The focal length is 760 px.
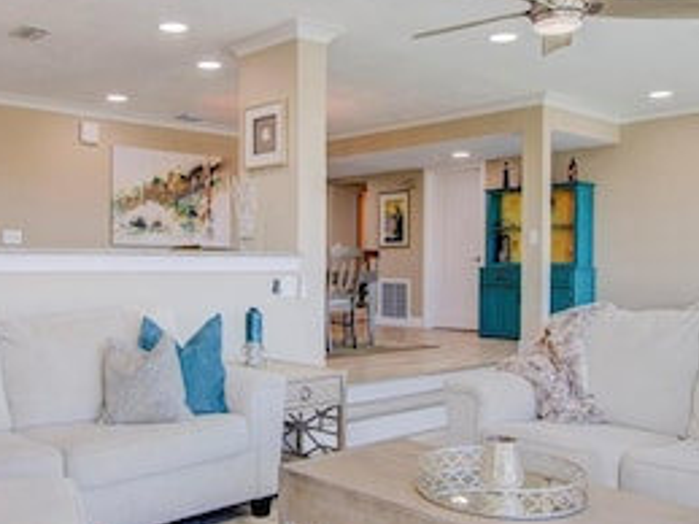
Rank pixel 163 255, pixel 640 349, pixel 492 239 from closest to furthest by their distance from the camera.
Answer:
pixel 640 349 < pixel 163 255 < pixel 492 239

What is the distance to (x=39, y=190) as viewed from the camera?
21.5ft

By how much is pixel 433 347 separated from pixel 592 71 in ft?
9.64

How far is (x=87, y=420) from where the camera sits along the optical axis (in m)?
3.14

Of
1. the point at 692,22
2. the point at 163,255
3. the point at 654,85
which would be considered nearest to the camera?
the point at 163,255

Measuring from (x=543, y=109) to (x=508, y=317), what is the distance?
107 inches

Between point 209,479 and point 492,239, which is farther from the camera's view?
point 492,239

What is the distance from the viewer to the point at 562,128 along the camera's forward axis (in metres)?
7.24

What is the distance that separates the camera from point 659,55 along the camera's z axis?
5.62 m

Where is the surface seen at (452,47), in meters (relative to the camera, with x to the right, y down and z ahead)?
(0.67, -1.48, 5.26)

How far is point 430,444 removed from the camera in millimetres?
2888

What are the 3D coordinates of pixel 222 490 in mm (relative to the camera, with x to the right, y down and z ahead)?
(-543, 943, 3151)

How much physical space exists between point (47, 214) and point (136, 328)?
12.1ft

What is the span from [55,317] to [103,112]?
419 centimetres

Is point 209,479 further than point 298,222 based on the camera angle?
No

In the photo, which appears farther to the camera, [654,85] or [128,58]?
[654,85]

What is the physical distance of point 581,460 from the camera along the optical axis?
2917 mm

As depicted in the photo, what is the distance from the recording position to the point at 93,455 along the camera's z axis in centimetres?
270

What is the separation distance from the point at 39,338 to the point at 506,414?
200cm

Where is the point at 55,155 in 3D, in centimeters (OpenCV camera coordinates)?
(-272, -98, 667)

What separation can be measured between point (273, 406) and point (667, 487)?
1.55 meters

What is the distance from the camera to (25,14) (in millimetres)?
4298

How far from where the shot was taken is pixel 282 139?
15.4 feet
